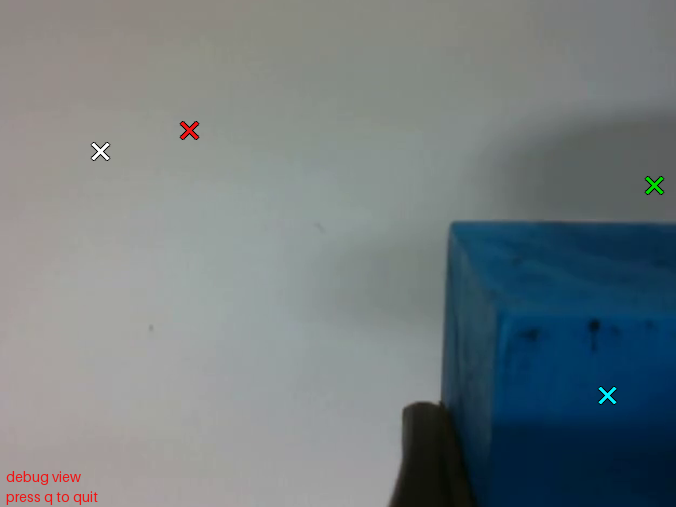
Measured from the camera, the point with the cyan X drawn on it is 8 cm away.
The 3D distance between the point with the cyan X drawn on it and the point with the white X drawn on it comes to 12 cm.
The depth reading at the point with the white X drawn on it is 15 cm.
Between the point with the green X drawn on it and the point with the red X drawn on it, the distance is 10 cm.
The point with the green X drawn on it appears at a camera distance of 15 cm.
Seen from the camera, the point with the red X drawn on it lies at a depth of 15 cm.
